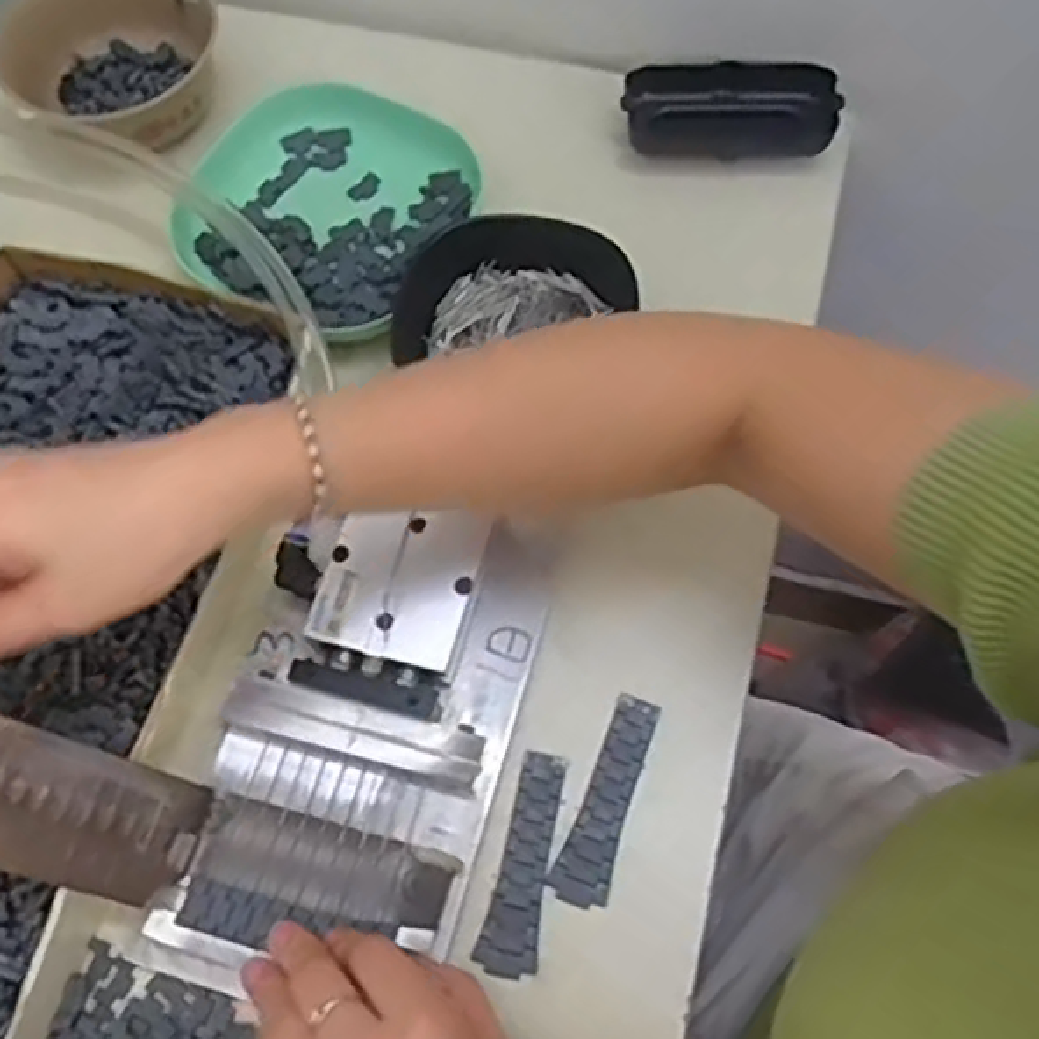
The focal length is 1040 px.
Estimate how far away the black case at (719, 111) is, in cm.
54.9
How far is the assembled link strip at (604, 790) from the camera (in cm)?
42.9
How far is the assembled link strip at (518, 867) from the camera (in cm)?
42.2
